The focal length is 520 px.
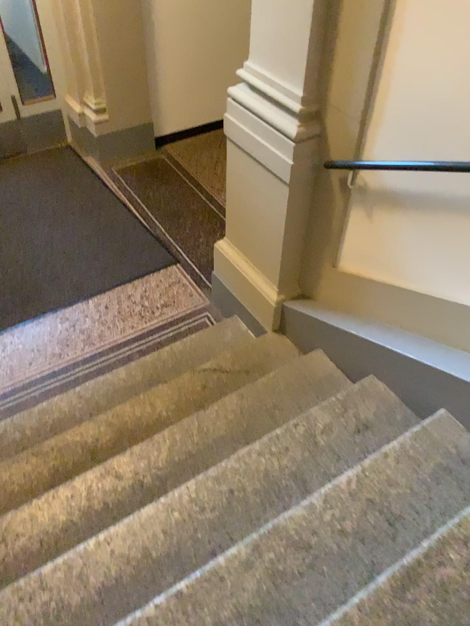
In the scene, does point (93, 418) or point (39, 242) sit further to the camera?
point (39, 242)

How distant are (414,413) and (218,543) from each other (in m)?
0.92

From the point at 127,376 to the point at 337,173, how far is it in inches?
59.4

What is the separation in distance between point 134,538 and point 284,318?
137 cm

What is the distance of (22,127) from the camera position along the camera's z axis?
4.52m

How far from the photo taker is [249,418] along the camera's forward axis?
2275 mm

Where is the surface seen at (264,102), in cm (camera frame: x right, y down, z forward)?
(13, -88, 223)

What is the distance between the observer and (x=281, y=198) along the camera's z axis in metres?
2.33

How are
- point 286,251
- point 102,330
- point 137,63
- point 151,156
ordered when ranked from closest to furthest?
point 286,251 → point 102,330 → point 137,63 → point 151,156

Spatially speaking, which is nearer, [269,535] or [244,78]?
[269,535]

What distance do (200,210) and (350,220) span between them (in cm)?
209

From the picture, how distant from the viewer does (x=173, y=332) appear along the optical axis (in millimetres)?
3158

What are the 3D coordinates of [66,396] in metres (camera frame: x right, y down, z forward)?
(-0.89, 0.47, 2.74)

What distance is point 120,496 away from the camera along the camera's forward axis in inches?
78.6

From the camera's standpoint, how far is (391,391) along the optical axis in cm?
217

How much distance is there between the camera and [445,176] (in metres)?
1.75

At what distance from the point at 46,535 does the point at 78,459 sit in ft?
1.34

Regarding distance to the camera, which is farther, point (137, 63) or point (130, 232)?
point (137, 63)

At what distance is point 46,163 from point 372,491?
157 inches

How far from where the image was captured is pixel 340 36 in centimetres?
188

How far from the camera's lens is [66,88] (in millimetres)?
4340

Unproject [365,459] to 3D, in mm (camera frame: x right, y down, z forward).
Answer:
(463, 543, 1838)

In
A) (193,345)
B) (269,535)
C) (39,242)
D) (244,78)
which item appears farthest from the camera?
(39,242)
